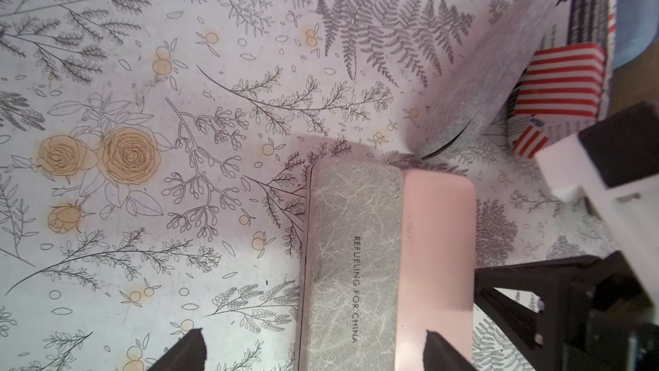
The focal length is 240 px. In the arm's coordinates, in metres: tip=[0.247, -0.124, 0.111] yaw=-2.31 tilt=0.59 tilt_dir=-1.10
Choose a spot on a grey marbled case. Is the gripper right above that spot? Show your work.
Grey marbled case: at (352, 277)
Going straight down, the gripper lands at: (292, 279)
Error right in the picture ≈ 0.038 m
Error up in the picture ≈ 0.005 m
Picture right, in the arm's axes = (cos(yaw), sin(yaw)) = (cos(-2.31), sin(-2.31)) = (-0.674, -0.739)
Picture up, in the arm's axes = (-sin(yaw), cos(yaw)) = (0.739, -0.674)
Move = error right × picture right + error up × picture up = 0.038 × (-0.674, -0.739) + 0.005 × (0.739, -0.674) = (-0.022, -0.031) m
Target = tip + move = (0.247, -0.124) + (-0.022, -0.031) = (0.225, -0.155) m
Length of the move = √((-0.022)² + (-0.031)²) = 0.038 m
Lined up (within 0.02 m)? 0.038 ≥ 0.02, so no
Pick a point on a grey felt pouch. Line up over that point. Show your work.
Grey felt pouch: at (471, 88)
Going straight down, the gripper lands at: (292, 279)
Error right in the picture ≈ 0.117 m
Error up in the picture ≈ 0.127 m
Picture right, in the arm's axes = (cos(yaw), sin(yaw)) = (cos(-2.31), sin(-2.31)) = (-0.674, -0.739)
Picture up, in the arm's axes = (-sin(yaw), cos(yaw)) = (0.739, -0.674)
Move = error right × picture right + error up × picture up = 0.117 × (-0.674, -0.739) + 0.127 × (0.739, -0.674) = (0.015, -0.172) m
Target = tip + move = (0.247, -0.124) + (0.015, -0.172) = (0.262, -0.296) m
Length of the move = √(0.015² + (-0.172)²) = 0.173 m
Lined up already (within 0.02 m)? 0.173 ≥ 0.02, so no
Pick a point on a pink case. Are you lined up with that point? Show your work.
Pink case: at (434, 259)
Going straight down, the gripper lands at: (292, 279)
Error right in the picture ≈ 0.105 m
Error up in the picture ≈ 0.014 m
Picture right, in the arm's axes = (cos(yaw), sin(yaw)) = (cos(-2.31), sin(-2.31)) = (-0.674, -0.739)
Picture up, in the arm's axes = (-sin(yaw), cos(yaw)) = (0.739, -0.674)
Move = error right × picture right + error up × picture up = 0.105 × (-0.674, -0.739) + 0.014 × (0.739, -0.674) = (-0.060, -0.087) m
Target = tip + move = (0.247, -0.124) + (-0.060, -0.087) = (0.187, -0.211) m
Length of the move = √((-0.060)² + (-0.087)²) = 0.106 m
Lined up (within 0.02 m)? 0.106 ≥ 0.02, so no
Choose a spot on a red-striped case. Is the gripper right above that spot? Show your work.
Red-striped case: at (558, 83)
Going straight down, the gripper lands at: (292, 279)
Error right in the picture ≈ 0.213 m
Error up in the picture ≈ 0.146 m
Picture right, in the arm's axes = (cos(yaw), sin(yaw)) = (cos(-2.31), sin(-2.31)) = (-0.674, -0.739)
Picture up, in the arm's axes = (-sin(yaw), cos(yaw)) = (0.739, -0.674)
Move = error right × picture right + error up × picture up = 0.213 × (-0.674, -0.739) + 0.146 × (0.739, -0.674) = (-0.036, -0.256) m
Target = tip + move = (0.247, -0.124) + (-0.036, -0.256) = (0.211, -0.380) m
Length of the move = √((-0.036)² + (-0.256)²) = 0.259 m
Lined up (within 0.02 m)? 0.259 ≥ 0.02, so no
